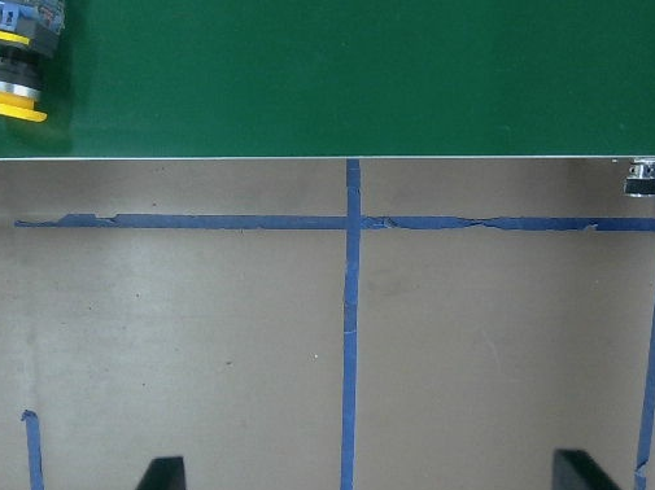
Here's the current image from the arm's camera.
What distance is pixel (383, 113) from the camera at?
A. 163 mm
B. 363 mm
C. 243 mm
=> B. 363 mm
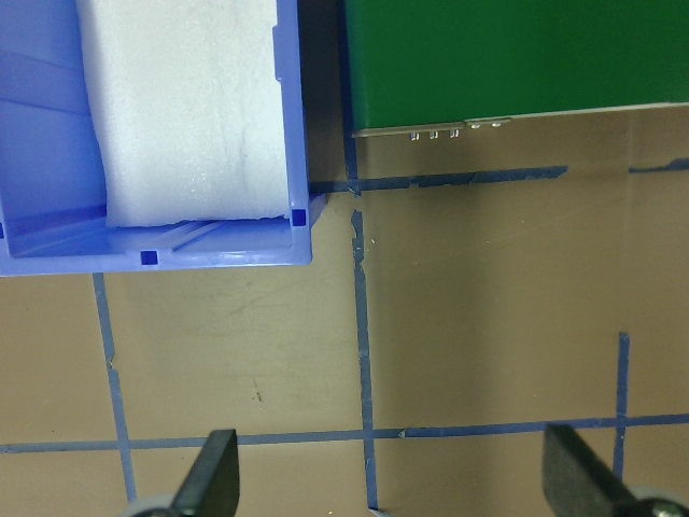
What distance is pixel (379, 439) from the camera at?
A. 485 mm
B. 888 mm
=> A. 485 mm
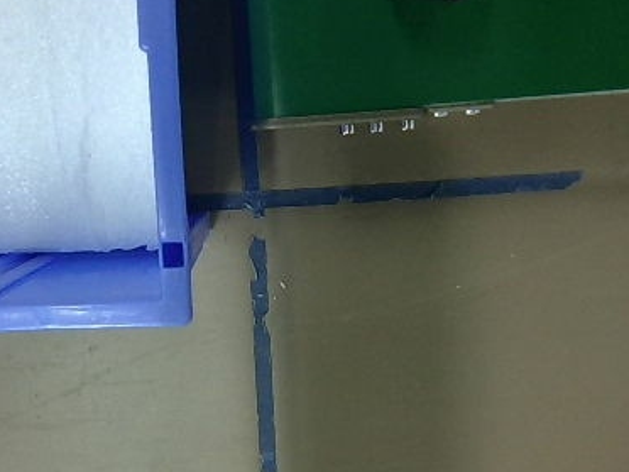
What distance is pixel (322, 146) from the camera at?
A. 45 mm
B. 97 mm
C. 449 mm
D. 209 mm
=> C. 449 mm
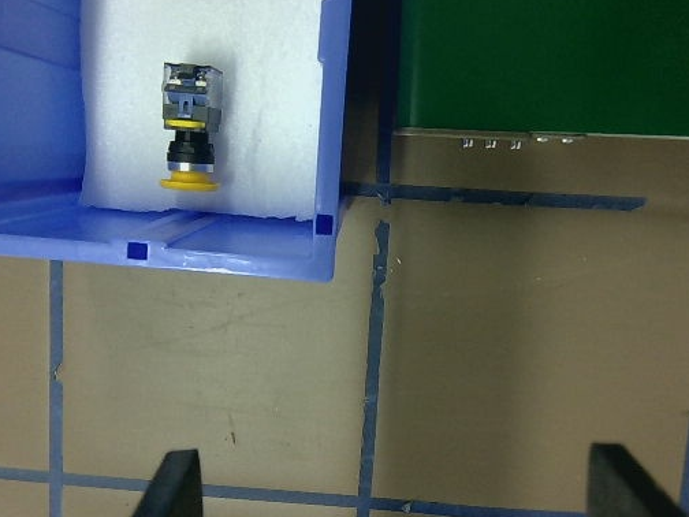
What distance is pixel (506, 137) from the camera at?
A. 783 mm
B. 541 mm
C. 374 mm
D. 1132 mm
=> C. 374 mm
